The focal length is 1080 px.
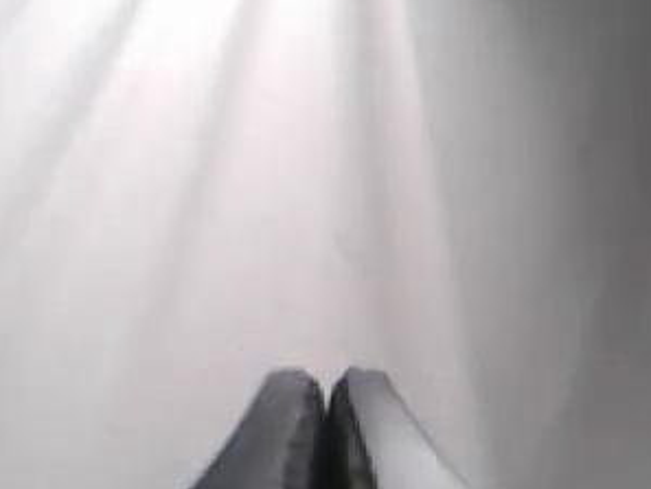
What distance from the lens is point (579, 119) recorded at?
0.763m

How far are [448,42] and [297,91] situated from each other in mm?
120

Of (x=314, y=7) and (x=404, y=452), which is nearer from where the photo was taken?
(x=404, y=452)

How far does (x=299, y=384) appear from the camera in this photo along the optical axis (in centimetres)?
11.5

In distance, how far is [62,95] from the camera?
816 millimetres

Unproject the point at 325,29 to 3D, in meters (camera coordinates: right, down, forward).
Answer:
(0.000, -0.161, 0.802)

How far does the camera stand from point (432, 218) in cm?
75.2

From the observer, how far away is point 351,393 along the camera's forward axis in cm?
11.3

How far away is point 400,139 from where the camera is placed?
76.3cm

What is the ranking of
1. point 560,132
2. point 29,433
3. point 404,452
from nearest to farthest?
point 404,452 → point 560,132 → point 29,433

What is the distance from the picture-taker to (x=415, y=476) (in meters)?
0.092

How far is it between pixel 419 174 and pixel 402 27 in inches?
4.20

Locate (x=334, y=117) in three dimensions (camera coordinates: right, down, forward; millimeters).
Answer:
(7, -95, 802)

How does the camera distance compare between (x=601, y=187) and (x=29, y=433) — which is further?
(x=29, y=433)

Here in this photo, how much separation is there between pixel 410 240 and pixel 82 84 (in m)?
0.280

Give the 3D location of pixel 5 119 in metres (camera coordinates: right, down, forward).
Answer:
(-0.241, -0.094, 0.807)

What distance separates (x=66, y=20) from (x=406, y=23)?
0.259 meters

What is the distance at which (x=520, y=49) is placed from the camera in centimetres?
76.2

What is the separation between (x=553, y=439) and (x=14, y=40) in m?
0.485

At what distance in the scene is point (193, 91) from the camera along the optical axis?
0.819 metres

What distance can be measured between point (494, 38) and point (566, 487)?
0.312 metres

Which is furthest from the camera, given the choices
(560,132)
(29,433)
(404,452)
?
(29,433)

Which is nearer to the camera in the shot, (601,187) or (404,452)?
(404,452)
